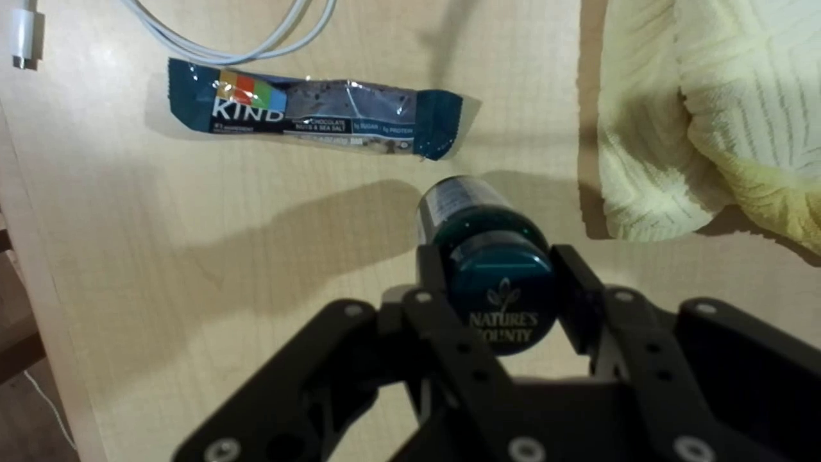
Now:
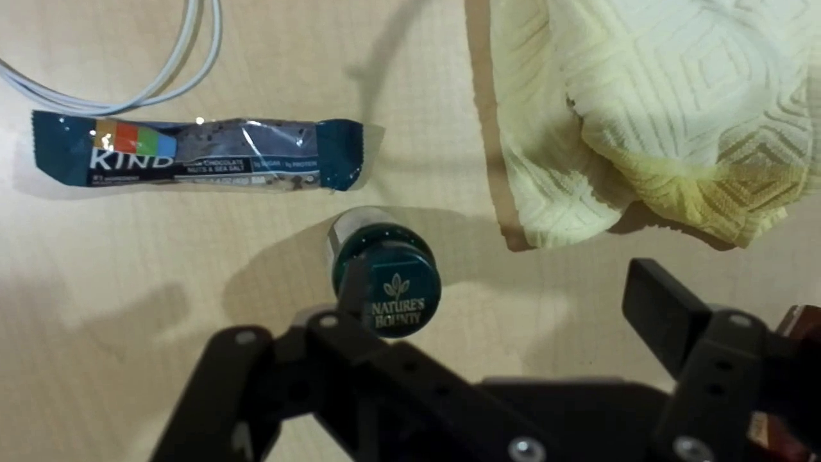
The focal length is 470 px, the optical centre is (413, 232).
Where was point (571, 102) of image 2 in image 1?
[682, 97]
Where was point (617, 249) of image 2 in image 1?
[701, 250]
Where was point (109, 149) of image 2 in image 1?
[229, 99]
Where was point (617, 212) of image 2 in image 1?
[709, 214]
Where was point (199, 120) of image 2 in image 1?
[307, 78]
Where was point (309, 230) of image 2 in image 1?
[396, 193]
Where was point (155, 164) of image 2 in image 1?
[267, 118]
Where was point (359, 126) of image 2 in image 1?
[458, 98]
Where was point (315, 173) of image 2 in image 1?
[410, 140]
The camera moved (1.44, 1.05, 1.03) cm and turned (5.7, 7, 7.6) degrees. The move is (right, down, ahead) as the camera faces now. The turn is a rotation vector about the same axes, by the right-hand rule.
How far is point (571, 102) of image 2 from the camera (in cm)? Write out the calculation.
Same point in image 1: (682, 97)
Lens distortion: small
With the camera's turn undone = (682, 97) rotated by (-5.7, -7, -7.6) degrees = (590, 125)
Disparity in y = 125 − 102 = 23 px
Pixels from centre = 125 − 232 = -107 px
Depth = (focal length × move down − pixels from centre × move ahead) / disparity = (470 × 1.05 − (-107) × 1.03) / 23 = (493.5 − (-110.21)) / 23 = 603.71 / 23 = 26.2 cm
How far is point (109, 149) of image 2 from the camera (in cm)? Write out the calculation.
Same point in image 1: (229, 99)
Lens distortion: small
With the camera's turn undone = (229, 99) rotated by (-5.7, -7, -7.6) degrees = (150, 172)
Disparity in x = 150 − 109 = 41 px
Pixels from centre = 150 − 413 = -263 px
Depth = (focal length × move right − pixels from centre × move ahead) / disparity = (470 × 1.44 − (-263) × 1.03) / 41 = (676.8 − (-270.89)) / 41 = 947.69 / 41 = 23.1 cm
